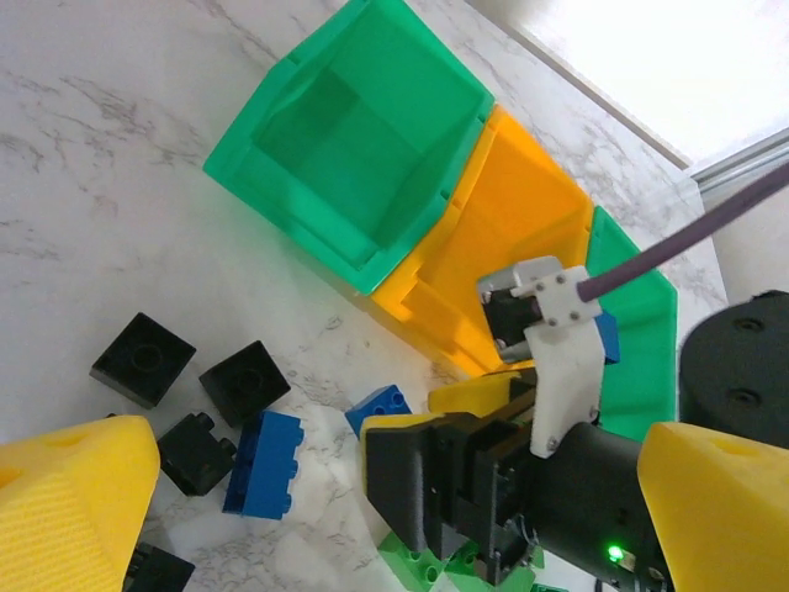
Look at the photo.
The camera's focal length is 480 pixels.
Which way in the frame, right or left, does the yellow-orange bin at pixel (530, 210) need to be nudged to align with the gripper? Answer: Left
Moving left or right — which one takes the gripper toward the green bin at pixel (359, 136)? Answer: Left
If the robot picked up the yellow-orange bin at pixel (530, 210), which way would it have to carry it in the image to reach the longer blue brick at pixel (263, 459), down or up? Answer: Down
In this view, are the fingertips located to the right of the longer blue brick at pixel (263, 459)? Answer: Yes
In the image, to move the longer blue brick at pixel (263, 459) to the green bin at pixel (359, 136), is the direction down or up? Answer: Up
The green bin at pixel (359, 136) is staying where it is; to get the longer blue brick at pixel (263, 459) there, must it go farther from the camera or closer to it? Answer: Farther
Hey, if I nudge the gripper 0.19 m forward, are the fingertips going to end up past the yellow-orange bin at pixel (530, 210)? Answer: No
